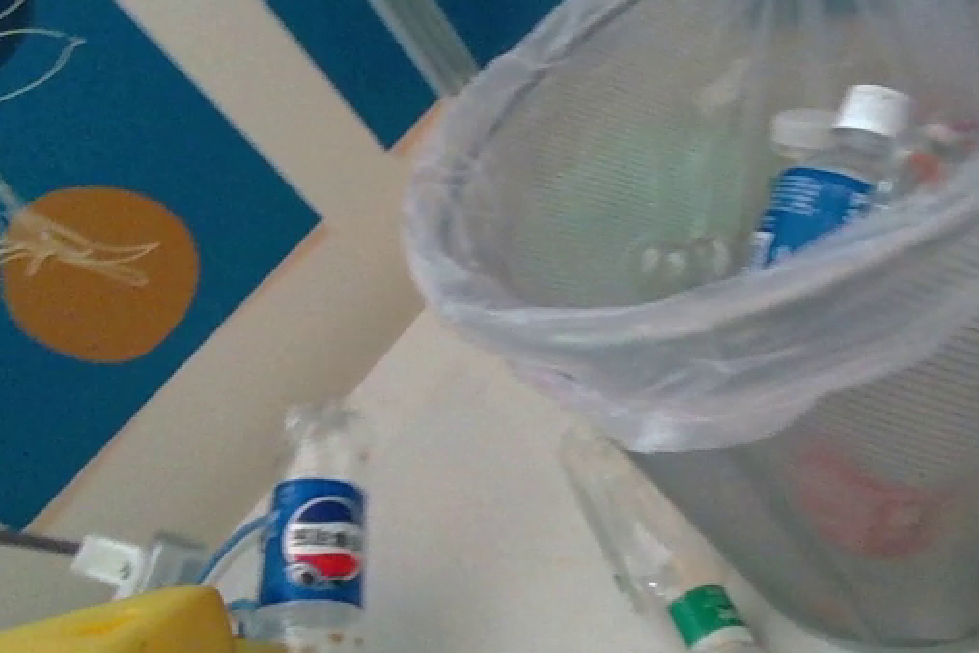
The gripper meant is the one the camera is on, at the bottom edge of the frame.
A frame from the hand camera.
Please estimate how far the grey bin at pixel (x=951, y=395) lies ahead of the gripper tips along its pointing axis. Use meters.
0.130
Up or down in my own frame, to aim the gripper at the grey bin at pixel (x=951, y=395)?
down
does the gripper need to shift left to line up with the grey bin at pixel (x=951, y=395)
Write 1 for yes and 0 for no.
0
